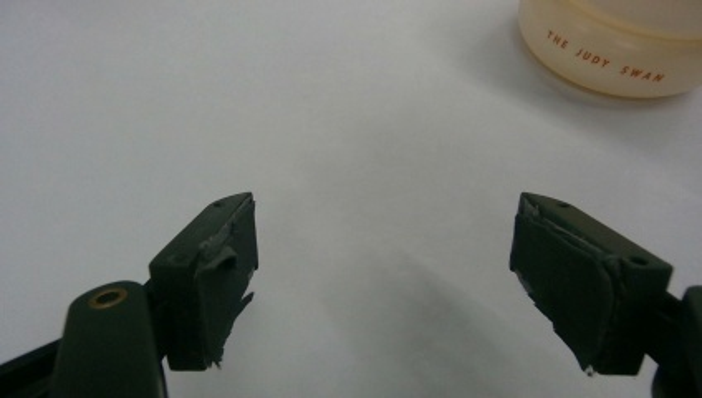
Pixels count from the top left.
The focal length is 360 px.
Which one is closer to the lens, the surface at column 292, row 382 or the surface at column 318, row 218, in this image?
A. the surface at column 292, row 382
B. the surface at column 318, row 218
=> A
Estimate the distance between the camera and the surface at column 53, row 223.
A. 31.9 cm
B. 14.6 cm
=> B
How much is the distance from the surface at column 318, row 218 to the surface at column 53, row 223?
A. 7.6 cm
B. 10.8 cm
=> B
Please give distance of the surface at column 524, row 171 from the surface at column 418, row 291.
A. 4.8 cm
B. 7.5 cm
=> B
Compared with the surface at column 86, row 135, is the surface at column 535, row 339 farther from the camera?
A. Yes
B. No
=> B
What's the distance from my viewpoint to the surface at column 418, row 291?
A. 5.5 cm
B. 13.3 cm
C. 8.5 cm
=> B
